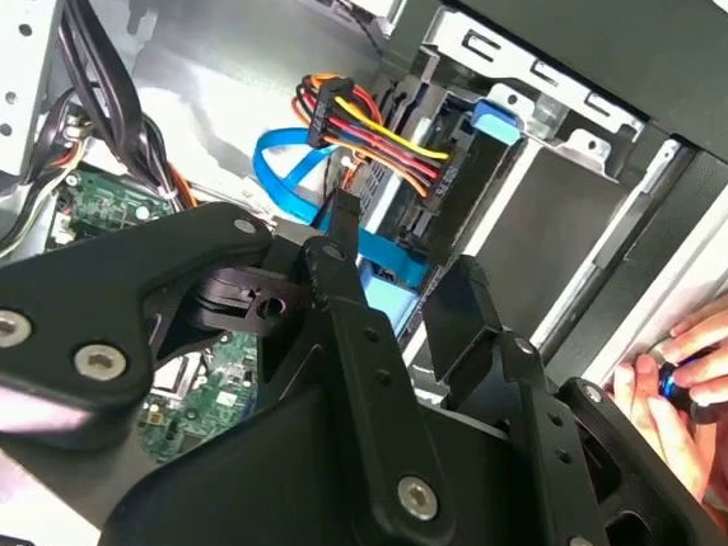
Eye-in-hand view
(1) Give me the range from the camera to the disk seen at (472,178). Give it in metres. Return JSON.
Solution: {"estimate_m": 0.189}
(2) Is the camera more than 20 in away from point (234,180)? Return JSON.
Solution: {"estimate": false}
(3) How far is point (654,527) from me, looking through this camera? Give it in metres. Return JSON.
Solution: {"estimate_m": 0.094}
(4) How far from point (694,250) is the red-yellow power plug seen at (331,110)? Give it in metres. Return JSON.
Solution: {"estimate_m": 0.359}
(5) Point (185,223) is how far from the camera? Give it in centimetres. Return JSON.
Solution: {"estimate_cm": 10.1}
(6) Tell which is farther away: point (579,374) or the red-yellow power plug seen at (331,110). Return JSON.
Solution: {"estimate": "point (579,374)"}
